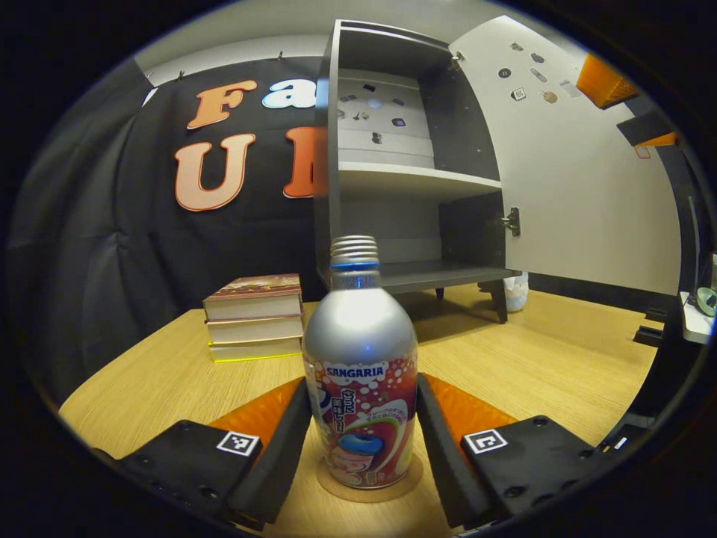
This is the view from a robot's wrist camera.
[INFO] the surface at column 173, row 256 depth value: 25.5 inches
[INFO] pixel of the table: column 541, row 359
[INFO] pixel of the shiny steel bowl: no shiny steel bowl in this image
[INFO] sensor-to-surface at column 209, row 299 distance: 13.1 inches
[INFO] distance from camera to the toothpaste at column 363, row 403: not visible
